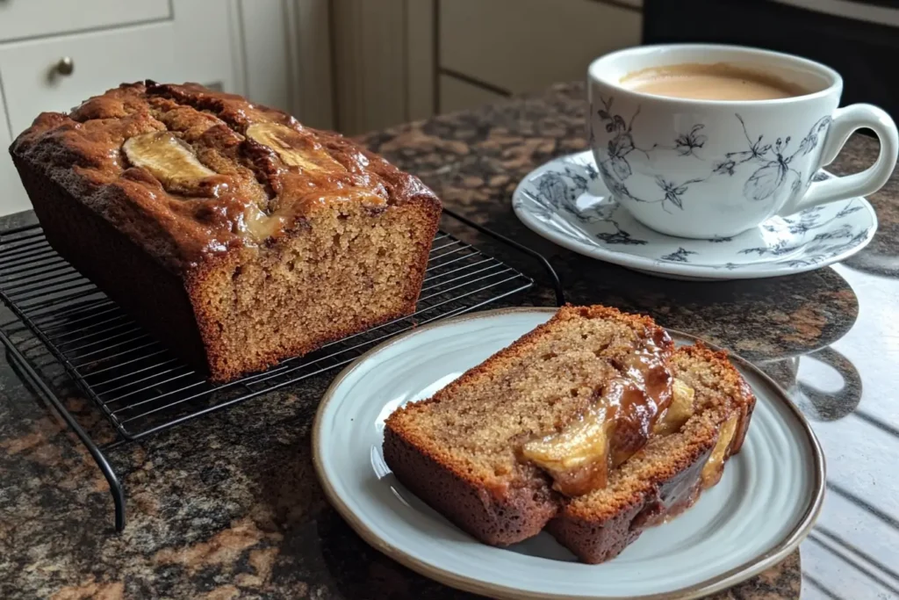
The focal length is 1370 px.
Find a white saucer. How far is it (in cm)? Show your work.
Location: (656, 253)
Edges: (513, 207), (866, 245)
Apparent size = √((866 − 513)² + (245 − 207)²) = 355 px
Actual size ≈ 15.7 cm
Depth = focal length × actual size / apparent size = 1370 × 15.7 / 355 = 60.6 cm
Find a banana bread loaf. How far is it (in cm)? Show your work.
Location: (226, 221)
Edges: (13, 156), (420, 283)
Apparent size = √((420 − 13)² + (283 − 156)²) = 426 px
Actual size ≈ 16.6 cm
Depth = focal length × actual size / apparent size = 1370 × 16.6 / 426 = 53.4 cm
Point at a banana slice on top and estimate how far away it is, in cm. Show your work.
Location: (293, 147)
Edges: (249, 126), (344, 170)
Apparent size = √((344 − 249)² + (170 − 126)²) = 105 px
Actual size ≈ 4.3 cm
Depth = focal length × actual size / apparent size = 1370 × 4.3 / 105 = 56.1 cm
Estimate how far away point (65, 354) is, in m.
0.533
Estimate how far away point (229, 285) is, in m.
0.505
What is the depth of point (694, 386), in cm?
47.1
